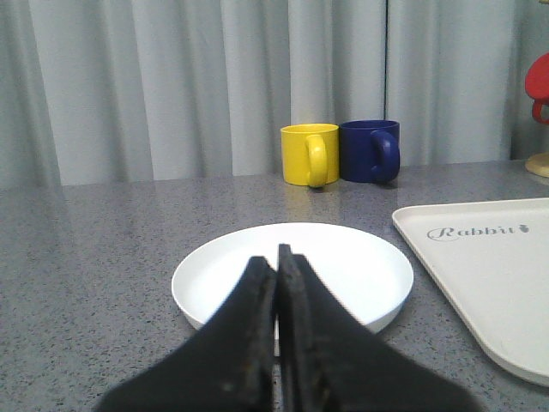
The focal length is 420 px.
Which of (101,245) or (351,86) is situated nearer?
(101,245)

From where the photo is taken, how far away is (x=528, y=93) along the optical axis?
0.56 meters

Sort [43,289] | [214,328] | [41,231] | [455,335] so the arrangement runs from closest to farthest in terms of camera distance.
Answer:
[214,328] → [455,335] → [43,289] → [41,231]

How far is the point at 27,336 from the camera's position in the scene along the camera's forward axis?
305 mm

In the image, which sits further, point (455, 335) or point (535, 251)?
point (535, 251)

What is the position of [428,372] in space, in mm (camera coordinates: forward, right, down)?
(65, 23, 28)

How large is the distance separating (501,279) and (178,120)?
541 mm

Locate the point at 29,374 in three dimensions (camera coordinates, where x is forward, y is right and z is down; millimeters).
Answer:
(264, -153, 117)

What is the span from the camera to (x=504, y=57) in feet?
2.12

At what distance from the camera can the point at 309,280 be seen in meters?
0.10

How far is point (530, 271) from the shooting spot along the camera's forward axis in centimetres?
34.1

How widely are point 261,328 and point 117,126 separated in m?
0.73

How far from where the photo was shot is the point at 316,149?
0.58 m

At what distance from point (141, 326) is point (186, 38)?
20.46 inches

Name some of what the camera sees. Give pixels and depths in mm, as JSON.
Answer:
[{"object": "white plate", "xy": [344, 257], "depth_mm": 382}]

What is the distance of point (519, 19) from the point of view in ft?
2.09

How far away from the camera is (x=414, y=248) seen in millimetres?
374

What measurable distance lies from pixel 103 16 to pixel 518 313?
71.1 cm
